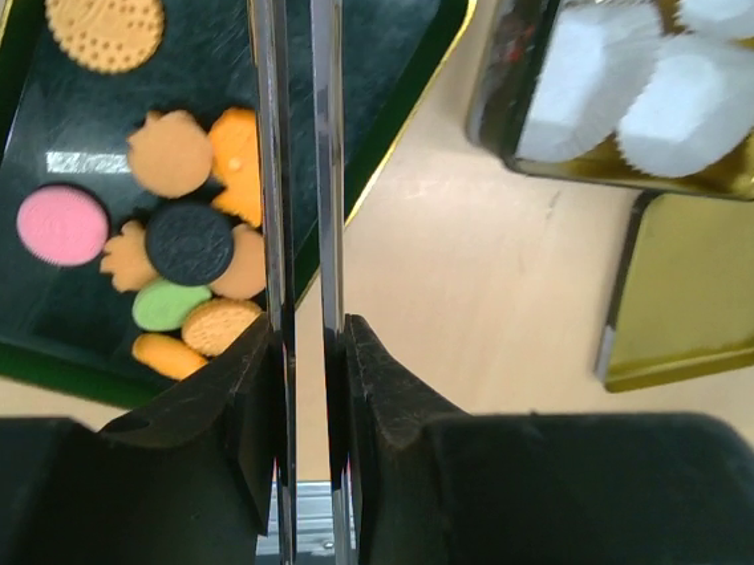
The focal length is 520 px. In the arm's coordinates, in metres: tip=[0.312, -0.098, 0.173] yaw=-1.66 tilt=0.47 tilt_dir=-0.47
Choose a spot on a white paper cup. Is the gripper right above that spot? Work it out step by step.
White paper cup: at (604, 45)
Going straight down, the gripper lands at: (312, 322)
Error right in the image ~ 0.179 m
Error up in the image ~ 0.064 m
Image right, in the arm's axes = (cos(yaw), sin(yaw)) = (cos(-1.66), sin(-1.66)) = (-0.089, -0.996)
Image up, in the arm's axes = (-sin(yaw), cos(yaw)) = (0.996, -0.089)
Move = error right * image right + error up * image up = 0.179 * (-0.089, -0.996) + 0.064 * (0.996, -0.089) = (0.048, -0.184) m
Goal = tip + move = (0.312, -0.098) + (0.048, -0.184) = (0.360, -0.282) m
Length of the move = sqrt(0.048**2 + (-0.184)**2) = 0.190 m
Lined up (within 0.02 m)? 0.190 >= 0.02, so no
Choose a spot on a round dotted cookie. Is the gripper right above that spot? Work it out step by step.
Round dotted cookie: at (104, 3)
Going straight down, the gripper lands at: (312, 322)
Error right in the image ~ -0.069 m
Error up in the image ~ 0.085 m
Image right, in the arm's axes = (cos(yaw), sin(yaw)) = (cos(-1.66), sin(-1.66)) = (-0.089, -0.996)
Image up, in the arm's axes = (-sin(yaw), cos(yaw)) = (0.996, -0.089)
Move = error right * image right + error up * image up = -0.069 * (-0.089, -0.996) + 0.085 * (0.996, -0.089) = (0.091, 0.061) m
Goal = tip + move = (0.312, -0.098) + (0.091, 0.061) = (0.403, -0.037) m
Length of the move = sqrt(0.091**2 + 0.061**2) = 0.110 m
Lined up (within 0.02 m)? 0.110 >= 0.02, so no
